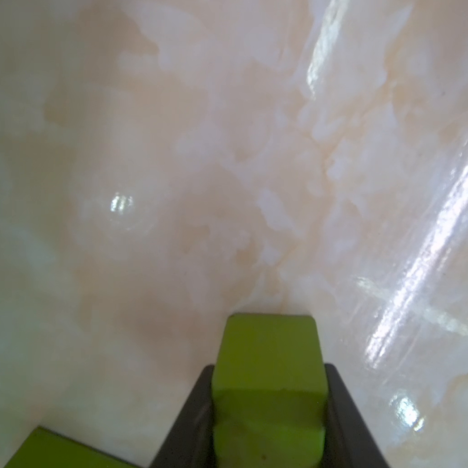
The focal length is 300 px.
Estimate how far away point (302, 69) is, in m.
0.09
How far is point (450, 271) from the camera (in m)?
0.10
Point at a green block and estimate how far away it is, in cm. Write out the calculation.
Location: (268, 375)
Endpoints: (213, 399), (326, 399)
Size in the image = 326 - 213 = 113 px
True size ~ 2.8 cm
Depth = focal length * true size / size in the image = 300 * 2.8 / 113 = 7.4 cm
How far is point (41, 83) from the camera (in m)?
0.09
